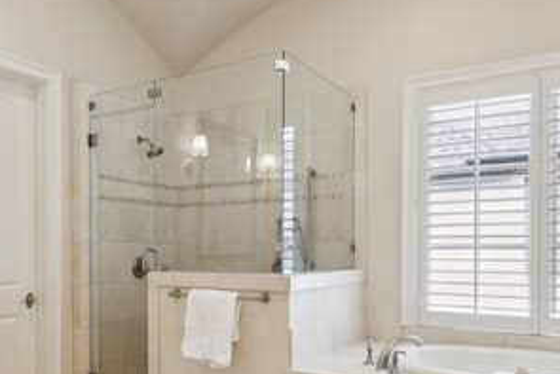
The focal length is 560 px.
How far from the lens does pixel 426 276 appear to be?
143 inches

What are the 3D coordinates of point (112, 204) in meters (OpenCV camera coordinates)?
(-1.12, 0.12, 3.65)

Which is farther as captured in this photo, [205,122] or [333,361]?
[205,122]

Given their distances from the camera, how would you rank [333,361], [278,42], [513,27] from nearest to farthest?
[333,361]
[513,27]
[278,42]

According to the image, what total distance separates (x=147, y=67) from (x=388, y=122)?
186 centimetres

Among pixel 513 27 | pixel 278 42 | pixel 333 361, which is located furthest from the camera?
pixel 278 42

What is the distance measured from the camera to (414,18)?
383cm

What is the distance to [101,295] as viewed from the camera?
3.56 meters

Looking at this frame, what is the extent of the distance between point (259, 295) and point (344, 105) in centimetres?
154

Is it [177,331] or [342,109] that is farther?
[342,109]

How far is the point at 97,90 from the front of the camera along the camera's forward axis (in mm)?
3796

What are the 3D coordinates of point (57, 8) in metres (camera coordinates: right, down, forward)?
(-1.43, -1.13, 3.58)

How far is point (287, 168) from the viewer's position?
331 cm

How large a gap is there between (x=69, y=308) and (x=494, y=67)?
2.95 meters

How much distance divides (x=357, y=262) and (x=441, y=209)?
604mm

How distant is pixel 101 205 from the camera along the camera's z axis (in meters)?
3.63

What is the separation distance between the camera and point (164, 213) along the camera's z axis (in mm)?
3584

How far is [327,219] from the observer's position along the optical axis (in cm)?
354

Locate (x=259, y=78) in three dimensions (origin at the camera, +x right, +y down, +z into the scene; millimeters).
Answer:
(-144, -621, 3425)

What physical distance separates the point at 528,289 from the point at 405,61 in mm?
1560

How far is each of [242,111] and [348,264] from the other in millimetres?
1184

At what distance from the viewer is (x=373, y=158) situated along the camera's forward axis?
12.6 ft
